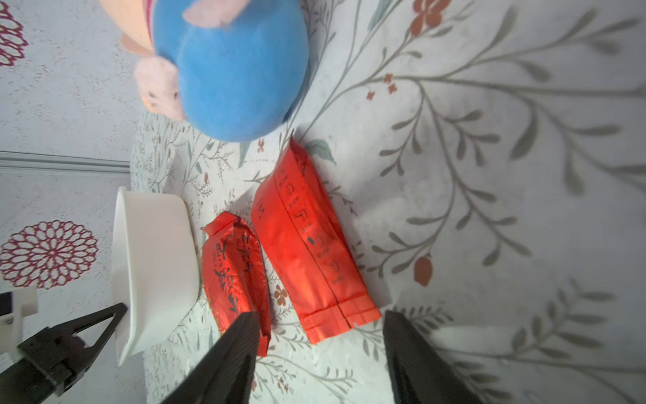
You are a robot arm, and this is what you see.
Query: Suppose two grippers wait at opposite side edges of the image. Which one, right or left, has the shorter reach to the plush doll near 223,74?
Result: left
Query: If grasping right here misses the plush doll near 223,74, should the retry be further to the left or right in the camera view?
Result: left
